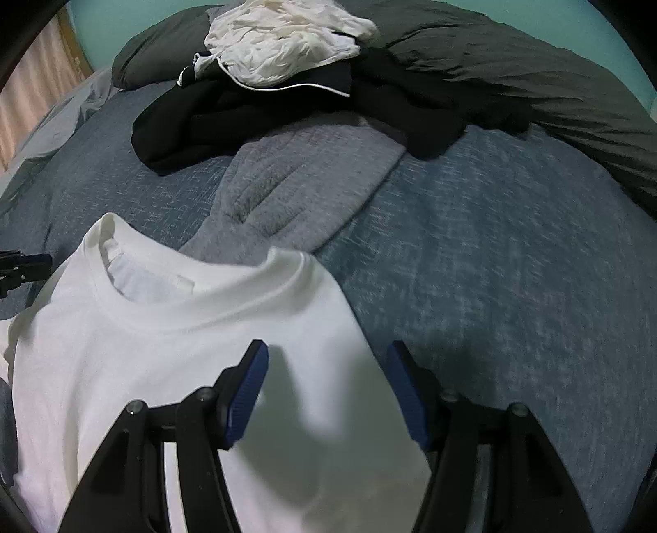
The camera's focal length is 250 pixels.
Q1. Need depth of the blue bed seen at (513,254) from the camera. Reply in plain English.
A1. The blue bed seen at (513,254) sits about 15.5 cm away.

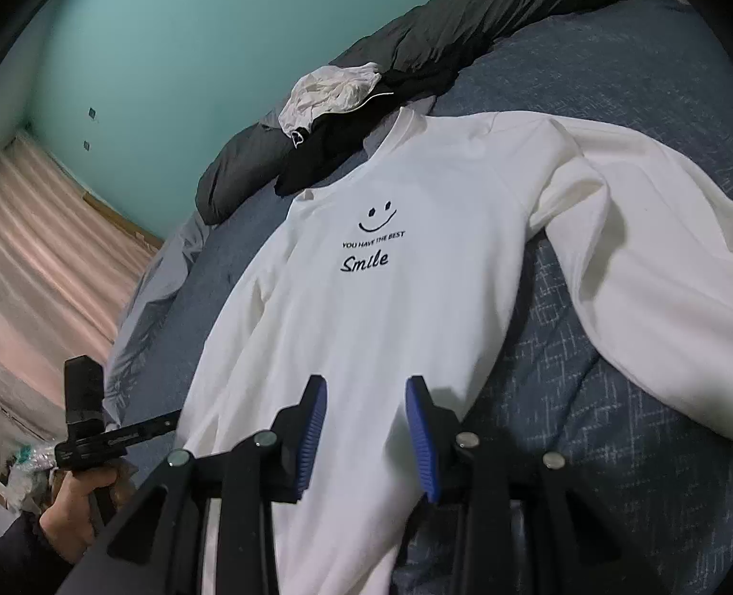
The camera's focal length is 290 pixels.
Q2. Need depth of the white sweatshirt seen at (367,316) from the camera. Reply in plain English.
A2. The white sweatshirt seen at (367,316) sits about 19.6 cm away.

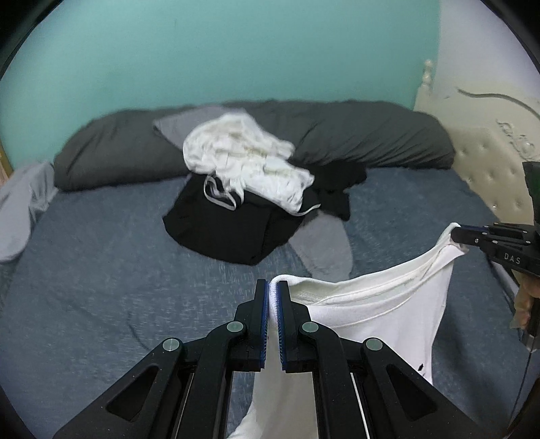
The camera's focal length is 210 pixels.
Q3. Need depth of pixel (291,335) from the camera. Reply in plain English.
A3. Pixel (291,335) sits about 7.4 cm away.

